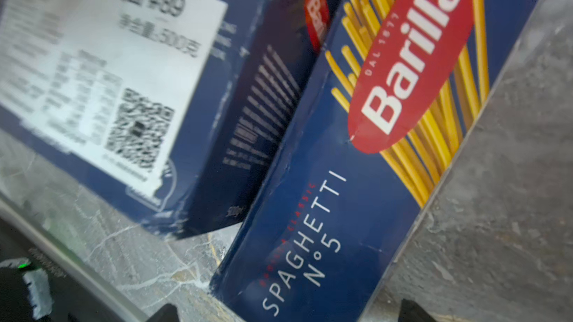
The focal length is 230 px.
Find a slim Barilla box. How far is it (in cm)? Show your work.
Location: (422, 36)
Edges: (296, 112), (438, 183)
Apparent span = √((438 − 296)² + (183 − 112)²) = 159 px
Physical span ≈ 6.5 cm
Distance = focal length × physical span ÷ apparent span = 230 × 6.5 ÷ 159 = 9.4 cm
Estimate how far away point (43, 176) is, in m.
0.203
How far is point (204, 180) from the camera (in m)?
0.080
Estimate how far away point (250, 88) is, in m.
0.082
